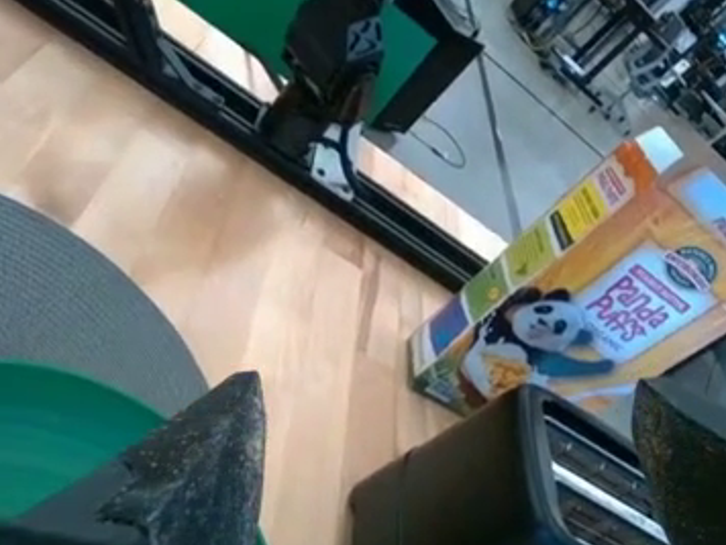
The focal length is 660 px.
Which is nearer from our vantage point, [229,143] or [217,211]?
[217,211]

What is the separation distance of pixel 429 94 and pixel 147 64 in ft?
7.073

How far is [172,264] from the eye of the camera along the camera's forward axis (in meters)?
0.493

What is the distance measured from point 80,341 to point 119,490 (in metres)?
0.359

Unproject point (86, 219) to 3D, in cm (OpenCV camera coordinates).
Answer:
(-19.1, -3.6, 47.1)

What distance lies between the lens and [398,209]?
0.726m

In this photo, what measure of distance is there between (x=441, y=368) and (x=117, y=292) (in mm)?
266

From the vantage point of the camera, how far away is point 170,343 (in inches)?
17.18

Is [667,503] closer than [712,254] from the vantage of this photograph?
Yes

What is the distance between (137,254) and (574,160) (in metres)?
4.121

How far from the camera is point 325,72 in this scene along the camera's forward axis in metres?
0.599

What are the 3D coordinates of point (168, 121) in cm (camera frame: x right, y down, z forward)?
(-17.1, -13.2, 59.9)

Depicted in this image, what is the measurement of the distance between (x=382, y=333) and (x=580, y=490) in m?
0.268

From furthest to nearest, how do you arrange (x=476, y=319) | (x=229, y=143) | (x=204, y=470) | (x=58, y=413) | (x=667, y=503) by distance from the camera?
(x=229, y=143), (x=476, y=319), (x=58, y=413), (x=667, y=503), (x=204, y=470)

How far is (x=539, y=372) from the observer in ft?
1.827

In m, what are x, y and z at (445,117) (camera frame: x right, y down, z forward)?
(0.412, -0.764, 3.292)

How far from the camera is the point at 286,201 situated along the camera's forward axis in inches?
25.15

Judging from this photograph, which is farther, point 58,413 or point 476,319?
point 476,319

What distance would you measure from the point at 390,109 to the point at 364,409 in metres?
2.252

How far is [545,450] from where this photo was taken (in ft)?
1.167

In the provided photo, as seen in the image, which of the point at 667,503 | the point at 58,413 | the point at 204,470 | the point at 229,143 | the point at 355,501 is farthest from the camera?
the point at 229,143

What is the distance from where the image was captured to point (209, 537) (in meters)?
0.073

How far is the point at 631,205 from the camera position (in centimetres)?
45.7
